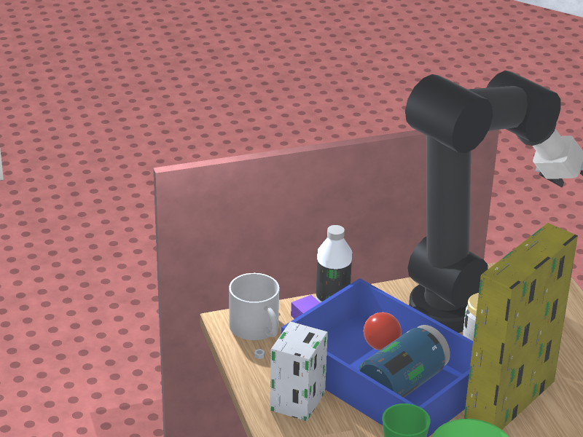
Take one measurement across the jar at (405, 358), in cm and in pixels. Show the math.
True size ≈ 8.3 cm
Opposite edges: (393, 341), (423, 383)
Size in the image = √((423 − 393)² + (383 − 341)²) = 52 px
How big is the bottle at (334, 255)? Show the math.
True size ≈ 12.7 cm
Opposite edges: (333, 293), (335, 225)
Size in the image = √((335 − 333)² + (293 − 225)²) = 68 px
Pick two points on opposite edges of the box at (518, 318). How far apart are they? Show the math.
True size ≈ 32.3 cm
Opposite edges: (501, 429), (532, 235)
Size in the image = √((532 − 501)² + (429 − 235)²) = 196 px
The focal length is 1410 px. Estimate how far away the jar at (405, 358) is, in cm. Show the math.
Depth = focal length × true size / size in the image = 1410 × 8.3 / 52 = 225.1 cm
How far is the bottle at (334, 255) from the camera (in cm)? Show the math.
Depth = focal length × true size / size in the image = 1410 × 12.7 / 68 = 263.3 cm
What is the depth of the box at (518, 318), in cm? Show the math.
Depth = focal length × true size / size in the image = 1410 × 32.3 / 196 = 232.4 cm
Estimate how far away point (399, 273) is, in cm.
301.1
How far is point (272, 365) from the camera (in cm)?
225.9
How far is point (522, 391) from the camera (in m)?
2.290
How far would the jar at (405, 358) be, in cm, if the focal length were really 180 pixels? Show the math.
Depth = focal length × true size / size in the image = 180 × 8.3 / 52 = 28.7 cm
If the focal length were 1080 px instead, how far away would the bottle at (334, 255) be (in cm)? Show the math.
Depth = focal length × true size / size in the image = 1080 × 12.7 / 68 = 201.7 cm
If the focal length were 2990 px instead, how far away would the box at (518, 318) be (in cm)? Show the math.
Depth = focal length × true size / size in the image = 2990 × 32.3 / 196 = 492.7 cm
